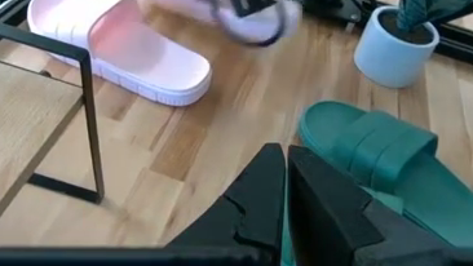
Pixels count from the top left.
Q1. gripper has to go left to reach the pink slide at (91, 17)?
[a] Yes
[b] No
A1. [a]

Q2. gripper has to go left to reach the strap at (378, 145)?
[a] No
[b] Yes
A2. [a]

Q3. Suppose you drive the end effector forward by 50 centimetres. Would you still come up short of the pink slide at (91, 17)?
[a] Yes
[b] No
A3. [b]

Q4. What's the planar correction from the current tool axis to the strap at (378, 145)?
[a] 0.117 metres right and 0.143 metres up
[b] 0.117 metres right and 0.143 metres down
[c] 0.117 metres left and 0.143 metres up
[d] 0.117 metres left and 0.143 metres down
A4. [b]

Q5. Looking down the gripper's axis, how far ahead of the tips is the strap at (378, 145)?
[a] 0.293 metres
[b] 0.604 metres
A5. [a]

